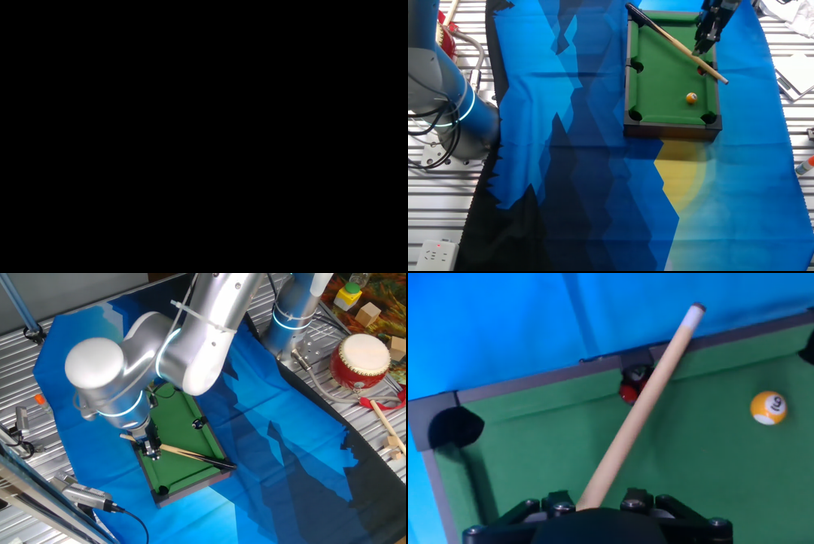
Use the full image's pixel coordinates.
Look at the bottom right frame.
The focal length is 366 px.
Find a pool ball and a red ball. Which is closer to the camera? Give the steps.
Pool ball: pixel (768, 408), depth ~ 27.2 cm
Red ball: pixel (627, 393), depth ~ 31.4 cm
Compare the depths: 27.2 < 31.4
Closer to the camera: pool ball
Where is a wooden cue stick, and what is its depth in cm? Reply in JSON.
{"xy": [642, 405], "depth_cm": 26.5}
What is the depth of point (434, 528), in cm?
35.4
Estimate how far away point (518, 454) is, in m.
0.30
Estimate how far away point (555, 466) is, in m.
0.30
